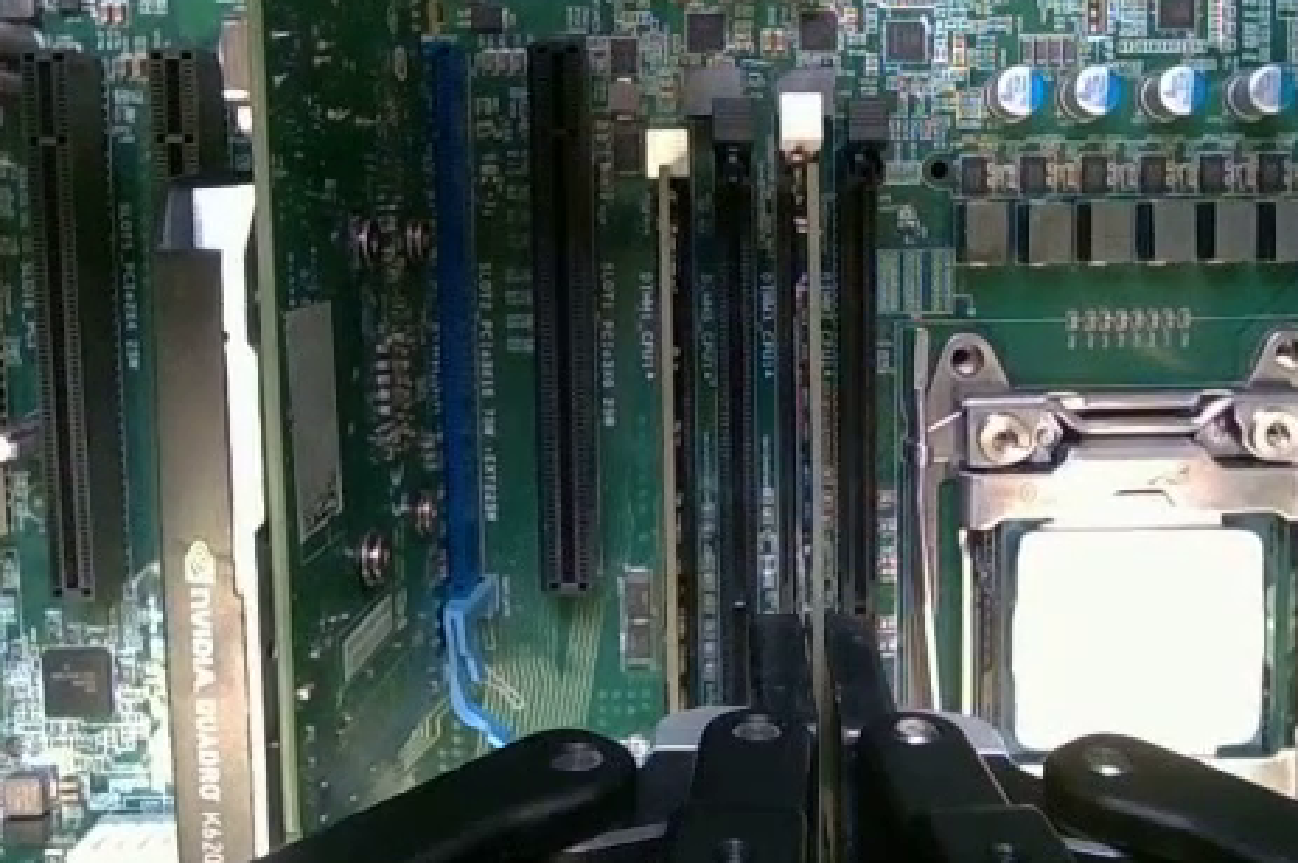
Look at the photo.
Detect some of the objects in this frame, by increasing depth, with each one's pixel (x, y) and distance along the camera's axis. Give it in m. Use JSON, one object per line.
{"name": "black PCI slot", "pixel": [74, 275], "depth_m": 0.179}
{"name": "cylindrical capacitor", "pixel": [1176, 93], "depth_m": 0.180}
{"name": "cylindrical capacitor", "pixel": [1260, 93], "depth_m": 0.180}
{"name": "cylindrical capacitor", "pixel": [1016, 93], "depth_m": 0.180}
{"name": "cylindrical capacitor", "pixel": [1091, 93], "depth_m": 0.181}
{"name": "black PCI slot", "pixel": [562, 149], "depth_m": 0.182}

